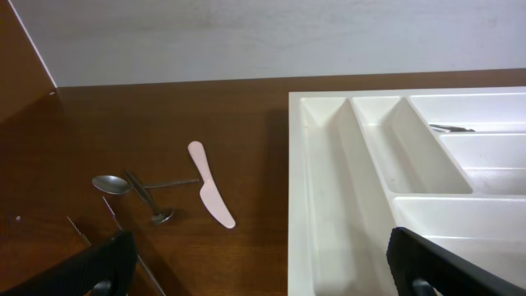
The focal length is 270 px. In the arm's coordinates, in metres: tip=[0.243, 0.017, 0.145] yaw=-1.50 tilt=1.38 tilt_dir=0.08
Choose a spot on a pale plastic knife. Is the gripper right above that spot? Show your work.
Pale plastic knife: at (210, 197)
Spot straight below the gripper: below the picture
Error right in the picture ≈ -0.073 m
Error up in the picture ≈ 0.167 m
Picture right, in the arm's axes = (cos(yaw), sin(yaw)) = (cos(-1.50), sin(-1.50)) = (0.071, -0.997)
Picture up, in the arm's axes = (-sin(yaw), cos(yaw)) = (0.997, 0.071)
Move = error right × picture right + error up × picture up = -0.073 × (0.071, -0.997) + 0.167 × (0.997, 0.071) = (0.161, 0.085) m
Goal = tip + move = (0.243, 0.017) + (0.161, 0.085) = (0.404, 0.102) m
Distance to move = √(0.161² + 0.085²) = 0.182 m
Lined up (within 0.02 m)? 0.182 ≥ 0.02, so no
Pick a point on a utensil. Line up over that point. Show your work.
Utensil: at (161, 216)
Spot straight below the gripper: below the picture
Error right in the picture ≈ -0.125 m
Error up in the picture ≈ 0.139 m
Picture right, in the arm's axes = (cos(yaw), sin(yaw)) = (cos(-1.50), sin(-1.50)) = (0.071, -0.997)
Picture up, in the arm's axes = (-sin(yaw), cos(yaw)) = (0.997, 0.071)
Move = error right × picture right + error up × picture up = -0.125 × (0.071, -0.997) + 0.139 × (0.997, 0.071) = (0.130, 0.134) m
Goal = tip + move = (0.243, 0.017) + (0.130, 0.134) = (0.373, 0.151) m
Distance to move = √(0.130² + 0.134²) = 0.187 m
Already lined up (within 0.02 m)? 0.187 ≥ 0.02, so no
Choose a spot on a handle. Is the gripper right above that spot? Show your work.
Handle: at (196, 149)
Spot straight below the gripper: below the picture
Error right in the picture ≈ -0.111 m
Error up in the picture ≈ 0.266 m
Picture right, in the arm's axes = (cos(yaw), sin(yaw)) = (cos(-1.50), sin(-1.50)) = (0.071, -0.997)
Picture up, in the arm's axes = (-sin(yaw), cos(yaw)) = (0.997, 0.071)
Move = error right × picture right + error up × picture up = -0.111 × (0.071, -0.997) + 0.266 × (0.997, 0.071) = (0.257, 0.130) m
Goal = tip + move = (0.243, 0.017) + (0.257, 0.130) = (0.500, 0.147) m
Distance to move = √(0.257² + 0.130²) = 0.288 m
Lined up (within 0.02 m)? 0.288 ≥ 0.02, so no
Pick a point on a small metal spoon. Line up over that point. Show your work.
Small metal spoon: at (110, 184)
Spot straight below the gripper: below the picture
Error right in the picture ≈ -0.211 m
Error up in the picture ≈ 0.193 m
Picture right, in the arm's axes = (cos(yaw), sin(yaw)) = (cos(-1.50), sin(-1.50)) = (0.071, -0.997)
Picture up, in the arm's axes = (-sin(yaw), cos(yaw)) = (0.997, 0.071)
Move = error right × picture right + error up × picture up = -0.211 × (0.071, -0.997) + 0.193 × (0.997, 0.071) = (0.177, 0.224) m
Goal = tip + move = (0.243, 0.017) + (0.177, 0.224) = (0.420, 0.241) m
Distance to move = √(0.177² + 0.224²) = 0.285 m
Already lined up (within 0.02 m)? 0.285 ≥ 0.02, so no
